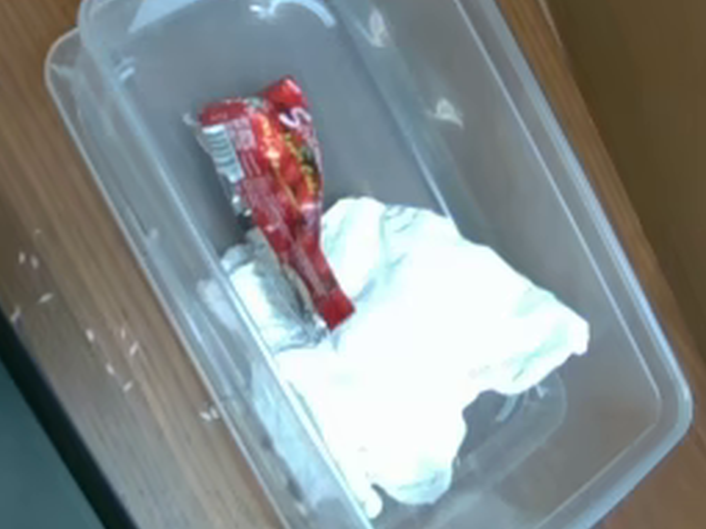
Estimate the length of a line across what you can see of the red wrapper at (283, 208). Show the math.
Physical size: about 12.3 cm
Opposite edges: (245, 98), (322, 320)
Size in pixels = sqrt((322 - 245)^2 + (320 - 98)^2) = 235 px
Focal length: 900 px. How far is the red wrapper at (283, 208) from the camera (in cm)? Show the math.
Distance = focal length * physical size / size in pixels = 900 * 12.3 / 235 = 47.1 cm
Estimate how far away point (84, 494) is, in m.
0.444
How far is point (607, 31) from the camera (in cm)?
55.1
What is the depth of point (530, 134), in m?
0.442
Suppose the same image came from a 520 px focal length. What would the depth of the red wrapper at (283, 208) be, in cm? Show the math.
Distance = focal length * physical size / size in pixels = 520 * 12.3 / 235 = 27.2 cm
